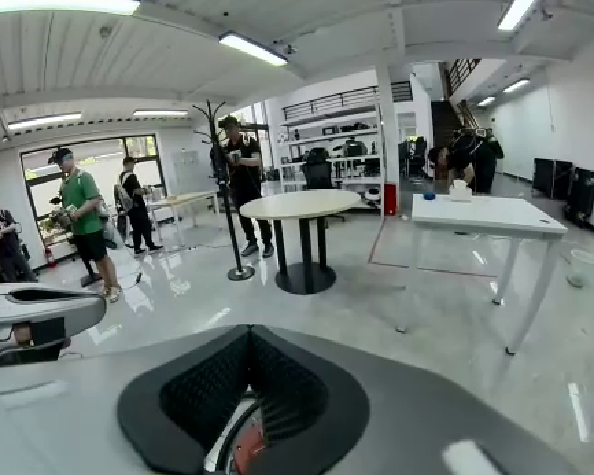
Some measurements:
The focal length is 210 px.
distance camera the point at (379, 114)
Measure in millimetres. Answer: roughly 2679 mm
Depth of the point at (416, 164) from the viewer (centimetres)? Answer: roughly 469.6 cm
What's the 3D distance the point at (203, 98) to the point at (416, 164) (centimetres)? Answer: roughly 494.7 cm
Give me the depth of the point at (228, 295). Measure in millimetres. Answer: roughly 1604 mm
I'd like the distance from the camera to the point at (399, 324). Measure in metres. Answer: roughly 1.124 m
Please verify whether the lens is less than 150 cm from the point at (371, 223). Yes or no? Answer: no
